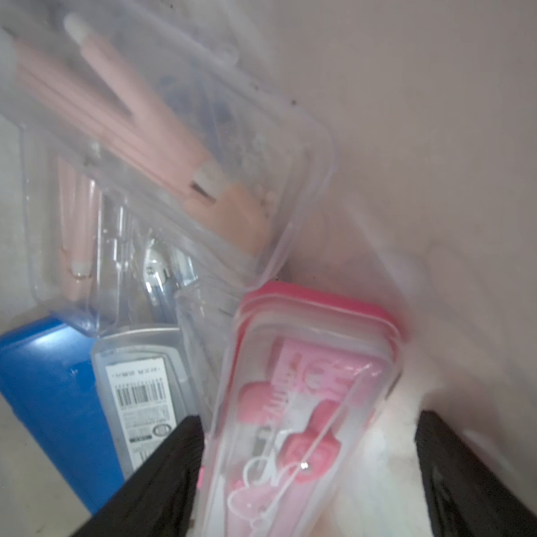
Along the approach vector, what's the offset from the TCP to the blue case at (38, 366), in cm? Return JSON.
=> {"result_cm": 3.9}
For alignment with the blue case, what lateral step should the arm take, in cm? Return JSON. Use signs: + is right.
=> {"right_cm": -12.1}
